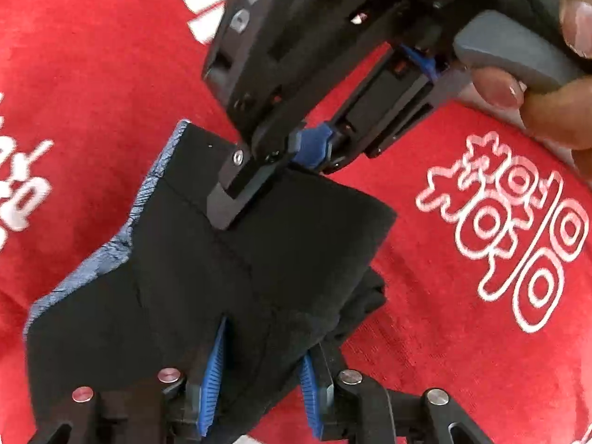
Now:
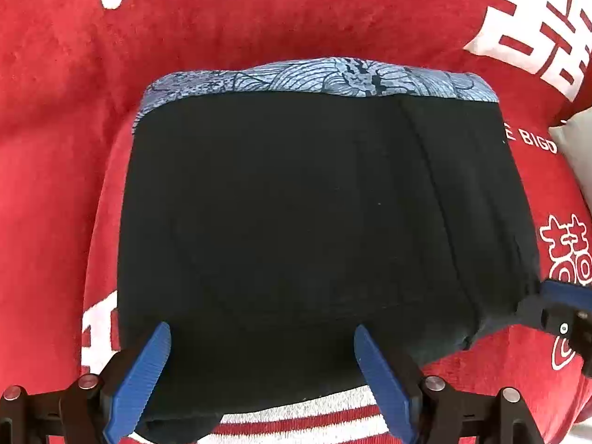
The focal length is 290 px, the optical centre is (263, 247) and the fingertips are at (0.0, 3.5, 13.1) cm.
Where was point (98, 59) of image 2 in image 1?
[8, 300]
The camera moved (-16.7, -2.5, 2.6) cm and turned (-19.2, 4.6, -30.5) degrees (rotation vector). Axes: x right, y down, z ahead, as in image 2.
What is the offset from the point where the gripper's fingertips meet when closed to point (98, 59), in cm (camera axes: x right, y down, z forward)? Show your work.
Same point in image 1: (8, 300)
Lens distortion: too large to triangulate
Estimated depth ≈ 18.3 cm
Right of the camera ≈ -14.4 cm
Down from the camera ≈ -16.5 cm
From the fingertips = (right, down, depth) - fingertips = (-14.4, -16.5, 18.3) - (0.0, 3.5, 13.1) = (-14.4, -20.0, 5.2) cm
Between the fingers? no
